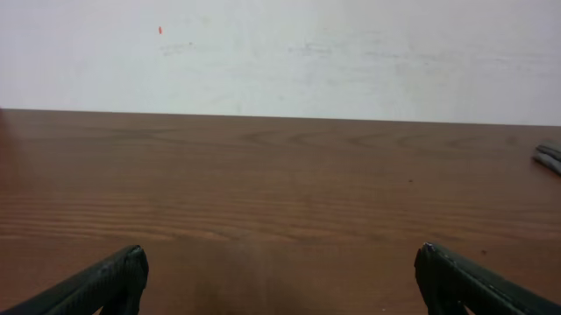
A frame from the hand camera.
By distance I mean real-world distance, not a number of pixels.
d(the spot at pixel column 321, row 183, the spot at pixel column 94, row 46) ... 48.3 cm
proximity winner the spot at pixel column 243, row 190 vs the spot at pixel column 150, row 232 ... the spot at pixel column 150, row 232
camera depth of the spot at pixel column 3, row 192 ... 35.8 cm
